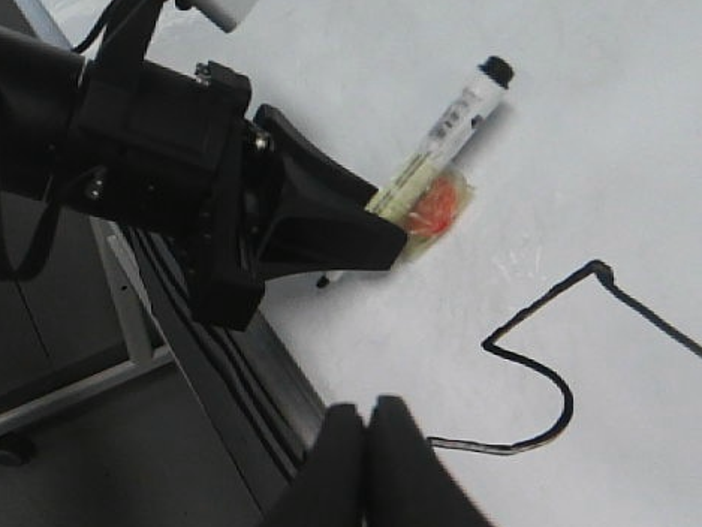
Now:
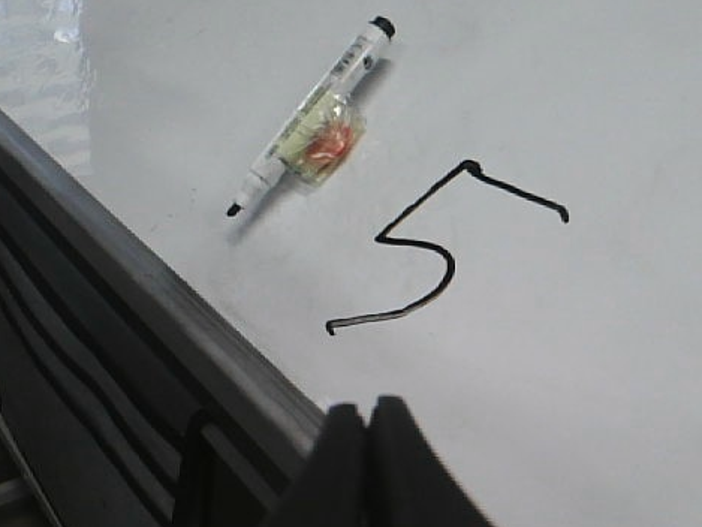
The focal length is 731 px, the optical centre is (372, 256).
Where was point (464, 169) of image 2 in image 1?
[592, 273]
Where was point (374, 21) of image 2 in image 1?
[486, 65]
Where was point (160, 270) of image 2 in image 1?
[259, 326]
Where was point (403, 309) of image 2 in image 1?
[511, 445]
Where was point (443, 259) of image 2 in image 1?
[560, 392]
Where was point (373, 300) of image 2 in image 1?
[478, 424]
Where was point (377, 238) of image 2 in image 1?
[485, 344]
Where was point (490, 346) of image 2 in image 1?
[610, 524]
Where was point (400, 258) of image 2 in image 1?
[510, 377]
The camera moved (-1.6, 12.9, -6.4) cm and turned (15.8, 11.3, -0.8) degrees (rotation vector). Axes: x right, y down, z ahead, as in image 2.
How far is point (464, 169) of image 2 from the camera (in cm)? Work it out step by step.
Match in image 1: (592, 273)
Lens distortion: small
With the camera's turn undone = (592, 273) rotated by (-15.8, -11.3, 0.8) degrees = (446, 479)
Disparity in y = 479 - 169 = 310 px
Pixels from centre = 479 - 256 = 223 px
Depth = (focal length * move down - pixels from centre * move ahead) / disparity = (731 * 12.9 - 223 * (-6.4)) / 310 = (9429.9 - (-1427.2)) / 310 = 10857.1 / 310 = 35.0 cm
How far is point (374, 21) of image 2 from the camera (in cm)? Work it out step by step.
Match in image 1: (486, 65)
Lens distortion: small
With the camera's turn undone = (486, 65) rotated by (-15.8, -11.3, 0.8) degrees = (340, 273)
Disparity in y = 273 - 21 = 252 px
Pixels from centre = 273 - 256 = 17 px
Depth = (focal length * move down - pixels from centre * move ahead) / disparity = (731 * 12.9 - 17 * (-6.4)) / 252 = (9429.9 - (-108.8)) / 252 = 9538.7 / 252 = 37.9 cm
